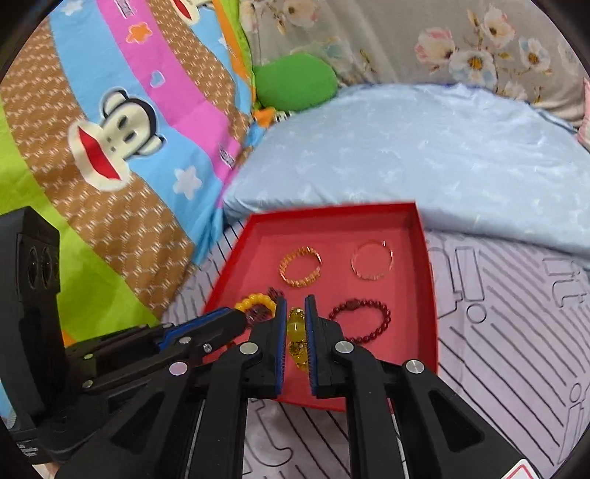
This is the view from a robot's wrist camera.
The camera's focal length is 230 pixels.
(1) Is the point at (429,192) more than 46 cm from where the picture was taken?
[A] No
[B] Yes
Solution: A
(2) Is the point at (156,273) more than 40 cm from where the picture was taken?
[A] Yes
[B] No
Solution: B
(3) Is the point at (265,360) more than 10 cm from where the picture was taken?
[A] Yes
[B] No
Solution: B
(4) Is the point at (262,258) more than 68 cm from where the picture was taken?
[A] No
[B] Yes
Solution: A
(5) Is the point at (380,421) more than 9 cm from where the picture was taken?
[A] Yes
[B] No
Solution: B
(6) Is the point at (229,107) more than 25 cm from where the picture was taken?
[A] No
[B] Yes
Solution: B
